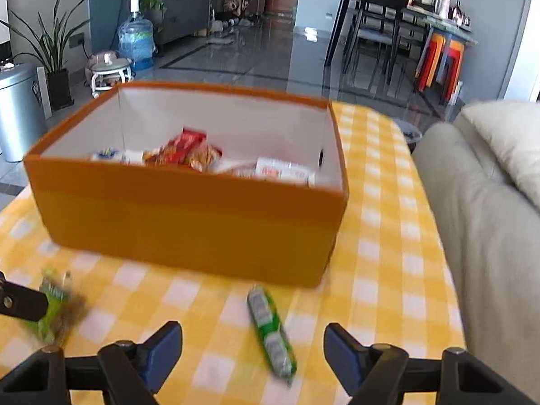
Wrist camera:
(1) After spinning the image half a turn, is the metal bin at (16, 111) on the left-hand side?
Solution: No.
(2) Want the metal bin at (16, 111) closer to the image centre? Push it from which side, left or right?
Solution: Left.
